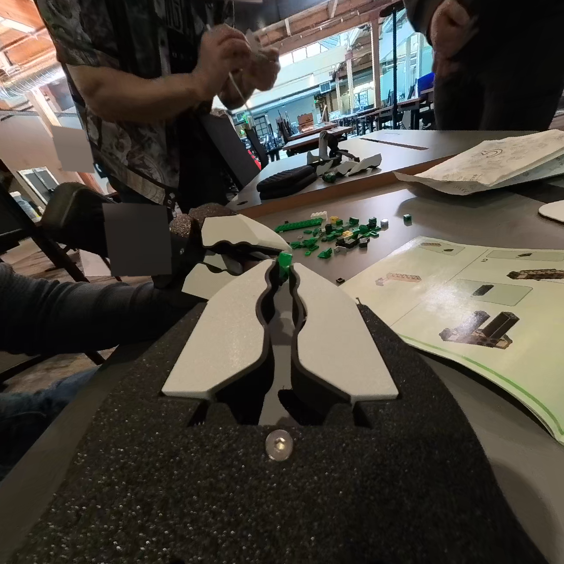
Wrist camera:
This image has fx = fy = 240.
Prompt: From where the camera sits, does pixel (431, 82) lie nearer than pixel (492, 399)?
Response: No.

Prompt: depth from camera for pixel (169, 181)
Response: 78.1 centimetres.

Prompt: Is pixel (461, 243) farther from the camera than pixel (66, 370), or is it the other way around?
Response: Pixel (66, 370).

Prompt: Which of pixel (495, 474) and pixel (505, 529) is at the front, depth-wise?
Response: Pixel (505, 529).

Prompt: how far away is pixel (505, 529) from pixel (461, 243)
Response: 31.6 centimetres.

